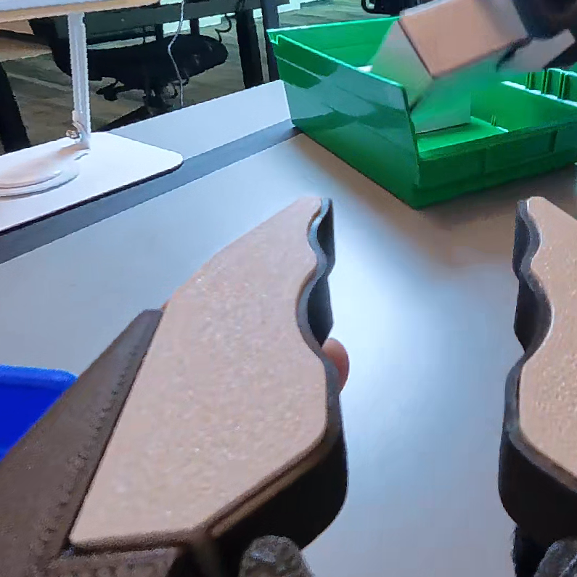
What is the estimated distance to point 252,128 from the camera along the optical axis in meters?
0.673

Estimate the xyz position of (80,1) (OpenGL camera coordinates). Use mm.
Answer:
(-159, 233, -507)

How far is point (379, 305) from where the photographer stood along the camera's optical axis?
35.6 centimetres

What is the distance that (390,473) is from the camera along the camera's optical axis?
253 mm

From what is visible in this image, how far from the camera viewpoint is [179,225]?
481 mm

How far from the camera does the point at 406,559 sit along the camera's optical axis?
0.721 feet

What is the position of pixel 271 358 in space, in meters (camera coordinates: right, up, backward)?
(-0.001, -0.010, -0.088)

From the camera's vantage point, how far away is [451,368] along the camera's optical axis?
299 millimetres

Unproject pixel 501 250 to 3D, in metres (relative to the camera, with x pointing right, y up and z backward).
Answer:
(0.152, 0.027, -0.390)

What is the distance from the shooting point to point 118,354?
0.306 ft

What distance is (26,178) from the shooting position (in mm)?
564

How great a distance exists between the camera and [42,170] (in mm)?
577
